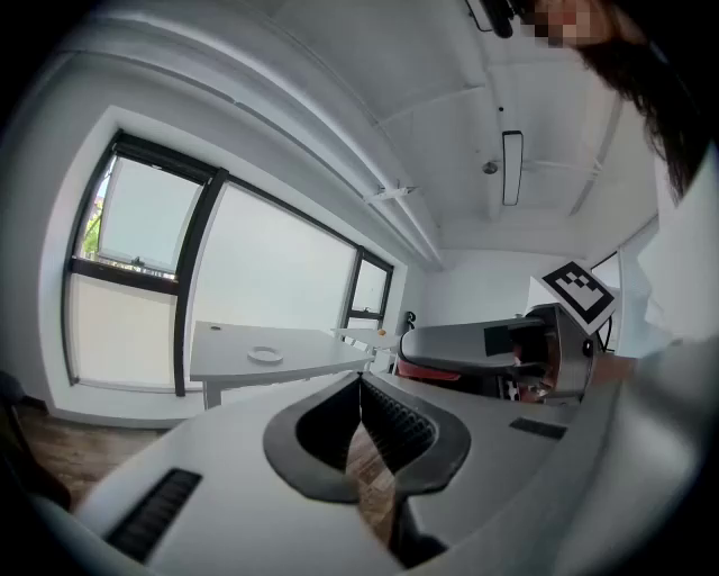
What is the distance between the camera and the spot at pixel (449,236), in metres? Digits only. 3.04
Based on this photo, what's the distance between the plate at (264,354) and the spot at pixel (256,240), in metres? Digits only. 1.01
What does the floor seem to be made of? It seems to be made of wood or a wood-look material.
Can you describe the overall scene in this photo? This is a fisheye view of a bright room with pale walls, seen from a gripper-mounted camera. A white table stands near dark-framed windows, and another gray device with a black-and-white square marker is on the right. Part of a person with dark hair shows at the upper right.
Tell me how far into the scene the plate at (264,354) sits, measured from the camera. In metres, please. Digits only. 0.64
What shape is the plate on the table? Round
Work out how far the spot at pixel (271,304) is from the camera's viewpoint. In metres, please. Digits only. 1.41
